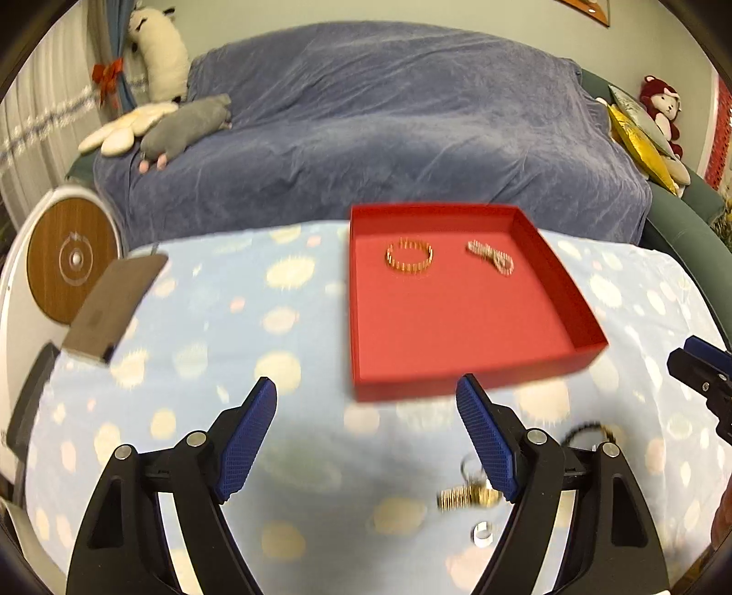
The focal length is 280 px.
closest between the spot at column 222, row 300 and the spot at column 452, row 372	spot at column 452, row 372
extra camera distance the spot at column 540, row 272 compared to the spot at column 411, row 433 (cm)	10.0
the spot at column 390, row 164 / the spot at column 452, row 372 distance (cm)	68.2
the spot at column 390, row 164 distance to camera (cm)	71.2
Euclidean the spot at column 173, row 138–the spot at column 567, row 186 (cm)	138.0
